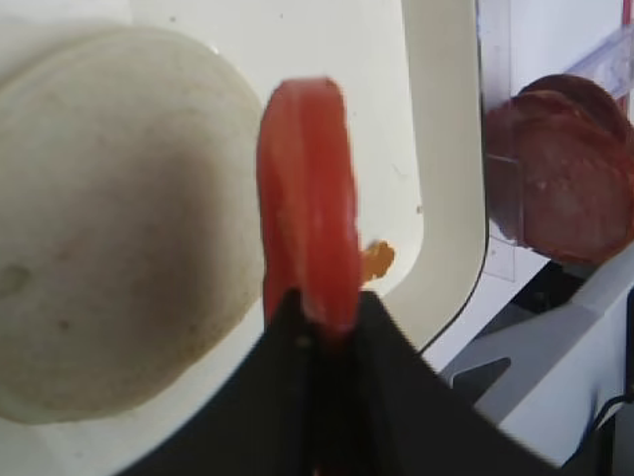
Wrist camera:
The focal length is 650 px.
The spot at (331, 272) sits 96 mm from the camera.
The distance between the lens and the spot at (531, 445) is 447 mm.
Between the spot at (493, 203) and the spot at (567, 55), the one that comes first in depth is the spot at (493, 203).
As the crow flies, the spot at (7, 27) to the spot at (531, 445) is 415 mm.
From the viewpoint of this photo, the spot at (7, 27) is 136 mm away.
